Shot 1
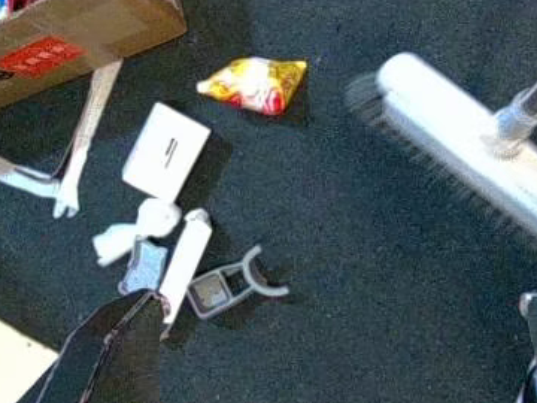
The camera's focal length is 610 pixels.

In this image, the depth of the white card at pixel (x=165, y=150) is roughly 72.0 centimetres.
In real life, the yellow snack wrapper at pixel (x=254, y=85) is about 11.9 centimetres long.
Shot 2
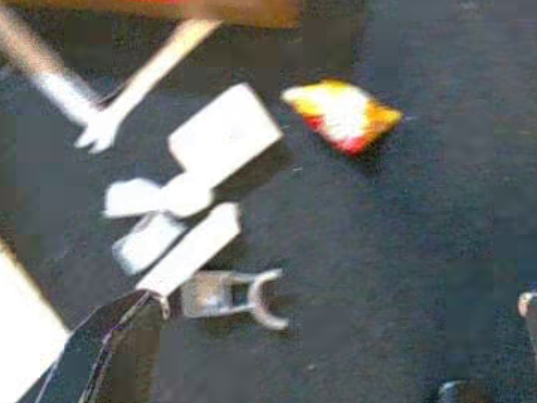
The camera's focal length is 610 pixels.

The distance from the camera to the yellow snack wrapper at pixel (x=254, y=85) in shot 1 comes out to 71.0 centimetres.
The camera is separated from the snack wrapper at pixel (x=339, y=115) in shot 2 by 68.1 centimetres.
